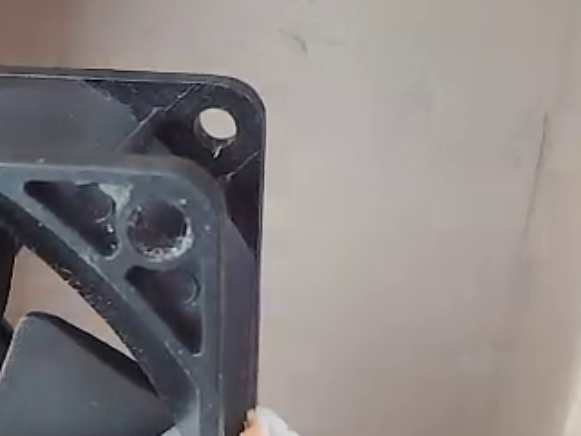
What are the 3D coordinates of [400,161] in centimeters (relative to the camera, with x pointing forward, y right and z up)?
(20.7, 2.3, 1.2)

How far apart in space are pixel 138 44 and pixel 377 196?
6.1 cm

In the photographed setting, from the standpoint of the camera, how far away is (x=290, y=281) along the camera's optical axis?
0.708ft

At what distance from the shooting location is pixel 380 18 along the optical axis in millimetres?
203

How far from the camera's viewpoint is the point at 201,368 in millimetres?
117

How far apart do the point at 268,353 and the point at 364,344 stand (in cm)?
2.1

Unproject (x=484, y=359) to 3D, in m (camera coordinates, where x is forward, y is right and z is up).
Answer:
(0.210, 0.042, -0.030)

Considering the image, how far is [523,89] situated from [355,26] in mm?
37

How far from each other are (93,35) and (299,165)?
0.177 feet

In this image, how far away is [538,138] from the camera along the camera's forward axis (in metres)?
0.201

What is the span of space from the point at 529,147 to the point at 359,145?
3.6 centimetres

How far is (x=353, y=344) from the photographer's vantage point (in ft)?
0.707

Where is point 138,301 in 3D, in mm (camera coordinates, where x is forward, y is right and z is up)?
(112, -17, -9)

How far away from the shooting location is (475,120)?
203 millimetres

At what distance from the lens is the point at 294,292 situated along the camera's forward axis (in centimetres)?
21.6

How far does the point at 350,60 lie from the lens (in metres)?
0.206

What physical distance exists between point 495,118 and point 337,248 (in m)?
0.044

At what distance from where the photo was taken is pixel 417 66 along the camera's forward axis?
204mm
